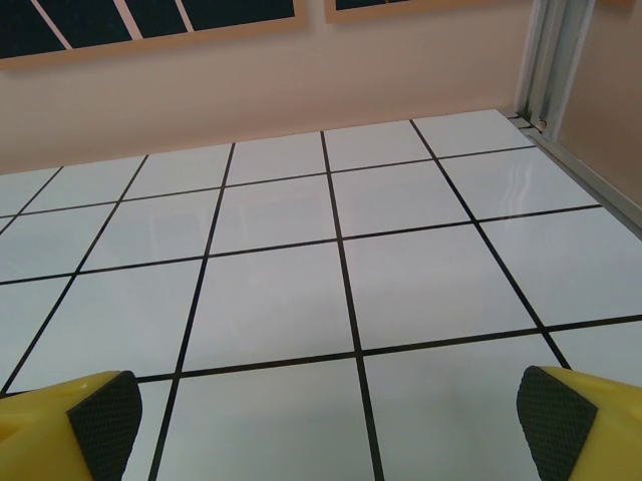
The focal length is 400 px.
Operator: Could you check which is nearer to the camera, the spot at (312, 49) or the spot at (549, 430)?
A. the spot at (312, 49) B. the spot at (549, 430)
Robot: B
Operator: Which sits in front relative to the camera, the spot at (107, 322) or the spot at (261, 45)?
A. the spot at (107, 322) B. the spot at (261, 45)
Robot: A
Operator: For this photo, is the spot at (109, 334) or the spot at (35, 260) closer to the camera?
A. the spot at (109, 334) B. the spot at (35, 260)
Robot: A
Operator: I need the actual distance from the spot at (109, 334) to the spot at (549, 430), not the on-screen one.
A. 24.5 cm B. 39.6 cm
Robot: A
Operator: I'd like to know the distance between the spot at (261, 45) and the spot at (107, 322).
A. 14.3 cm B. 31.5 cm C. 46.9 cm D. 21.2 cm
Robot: B
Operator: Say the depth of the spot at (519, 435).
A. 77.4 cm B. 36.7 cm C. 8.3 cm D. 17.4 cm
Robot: D
